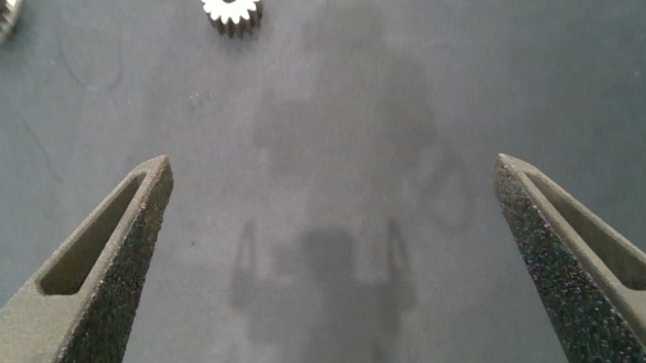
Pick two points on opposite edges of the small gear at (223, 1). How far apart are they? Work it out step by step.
True size ≈ 4.3 cm
Endpoints: (201, 1), (260, 1)
Size in pixels = 260 − 201 = 59 px
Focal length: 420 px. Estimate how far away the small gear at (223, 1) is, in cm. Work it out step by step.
Distance from the camera = focal length × true size / size in pixels = 420 × 4.3 / 59 = 30.6 cm
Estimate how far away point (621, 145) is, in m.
0.31
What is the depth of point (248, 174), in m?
0.31
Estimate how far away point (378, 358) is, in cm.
29.8
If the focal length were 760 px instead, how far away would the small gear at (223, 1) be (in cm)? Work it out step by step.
Distance from the camera = focal length × true size / size in pixels = 760 × 4.3 / 59 = 55.4 cm
